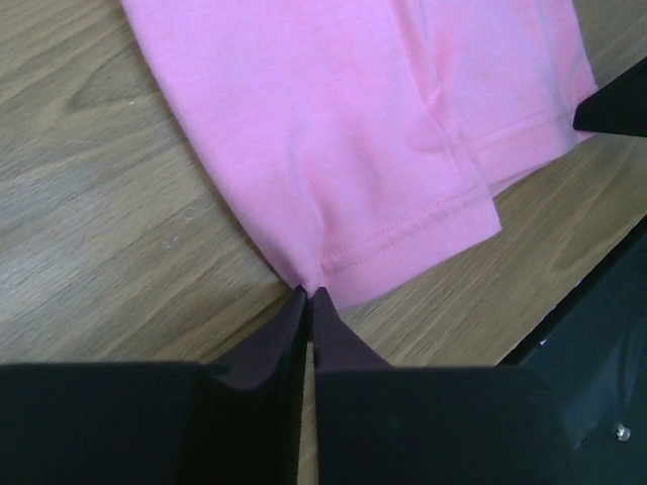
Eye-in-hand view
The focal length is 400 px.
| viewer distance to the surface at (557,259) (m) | 0.203 |
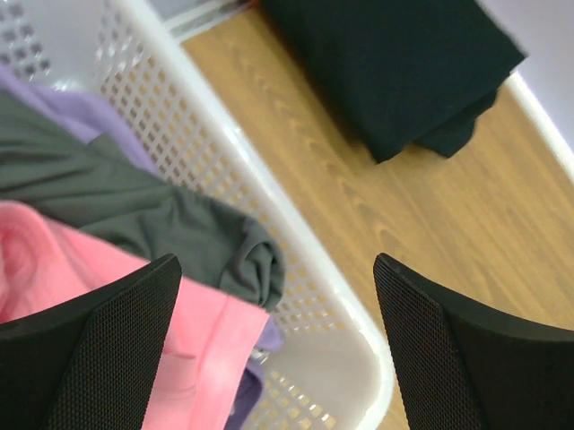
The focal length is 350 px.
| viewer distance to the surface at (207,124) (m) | 0.199 |
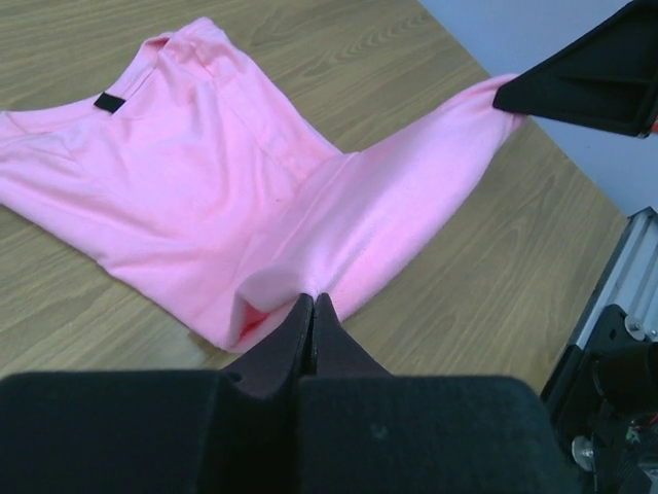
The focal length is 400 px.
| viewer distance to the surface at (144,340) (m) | 0.274 |
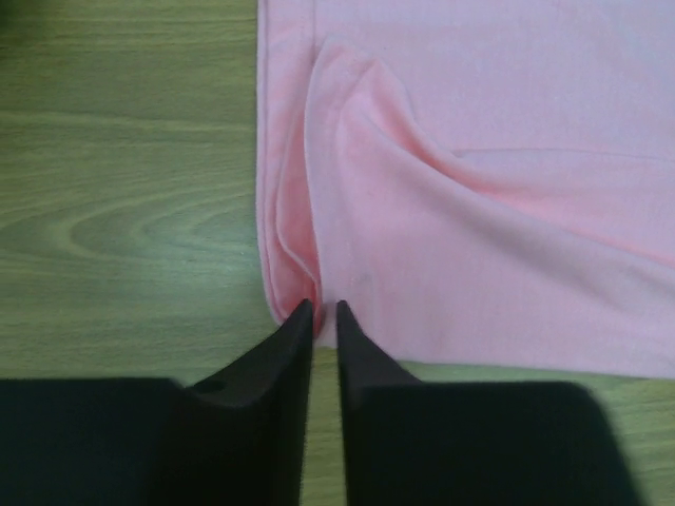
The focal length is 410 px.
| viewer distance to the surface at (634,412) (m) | 0.204 |
